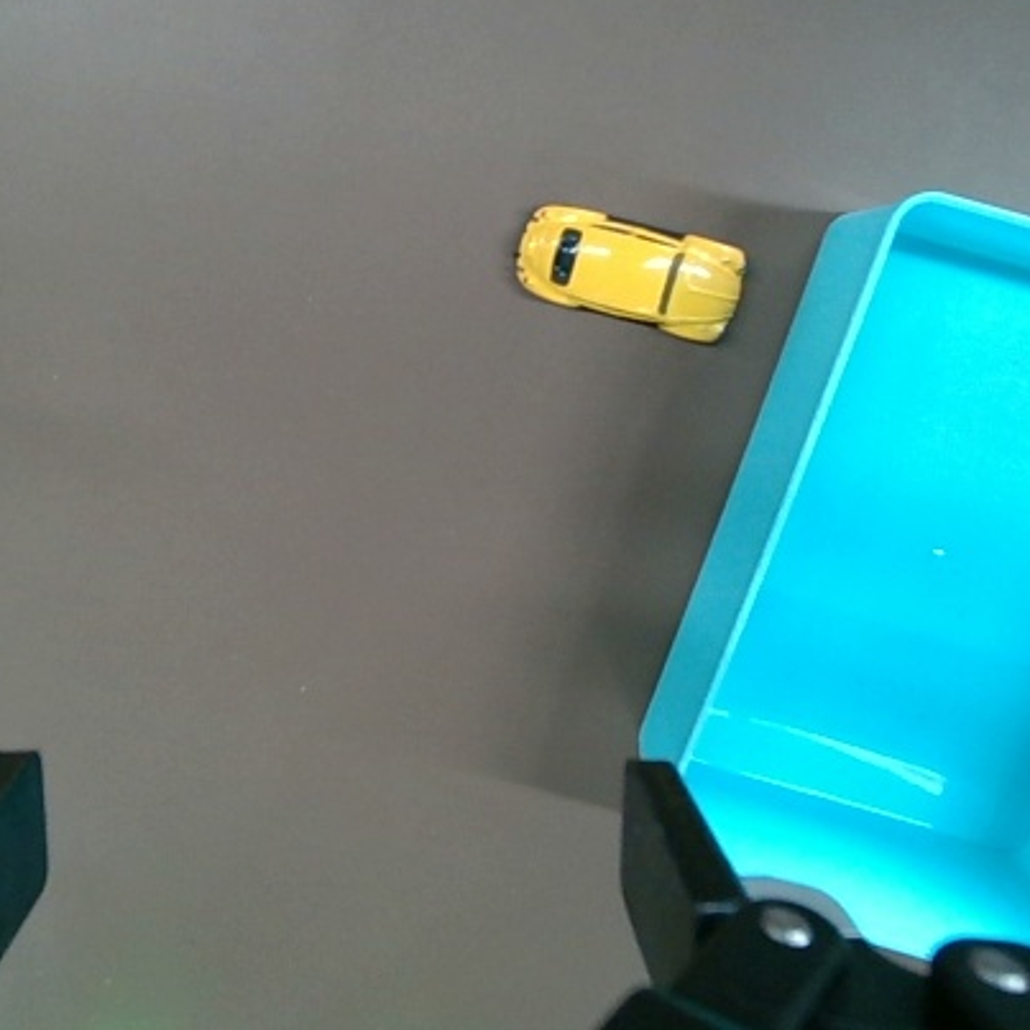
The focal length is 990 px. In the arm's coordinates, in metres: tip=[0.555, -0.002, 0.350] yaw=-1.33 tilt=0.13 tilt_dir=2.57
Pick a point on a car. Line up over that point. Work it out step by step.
Car: pixel (632, 277)
Where the gripper would land: (446, 393)
Gap right in the image ≈ 0.087 m
Gap up in the image ≈ 0.061 m
Image right, in the arm's axes = (cos(yaw), sin(yaw)) = (cos(-1.33), sin(-1.33)) = (0.238, -0.971)
Image up, in the arm's axes = (-sin(yaw), cos(yaw)) = (0.971, 0.238)
Move = gap right × image right + gap up × image up = 0.087 × (0.238, -0.971) + 0.061 × (0.971, 0.238) = (0.080, -0.070) m
Target = tip + move = (0.555, -0.002) + (0.080, -0.070) = (0.635, -0.072) m
Length of the move = √(0.080² + (-0.070)²) = 0.106 m
Lined up already (within 0.02 m)? 0.106 ≥ 0.02, so no
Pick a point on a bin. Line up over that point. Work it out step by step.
Bin: pixel (739, 509)
Where the gripper would land: (446, 393)
Gap right in the image ≈ 0.140 m
Gap up in the image ≈ -0.047 m
Image right, in the arm's axes = (cos(yaw), sin(yaw)) = (cos(-1.33), sin(-1.33)) = (0.238, -0.971)
Image up, in the arm's axes = (-sin(yaw), cos(yaw)) = (0.971, 0.238)
Move = gap right × image right + gap up × image up = 0.140 × (0.238, -0.971) + (-0.047) × (0.971, 0.238) = (-0.012, -0.147) m
Target = tip + move = (0.555, -0.002) + (-0.012, -0.147) = (0.543, -0.149) m
Length of the move = √((-0.012)² + (-0.147)²) = 0.147 m
Lined up already (within 0.02 m)? 0.147 ≥ 0.02, so no
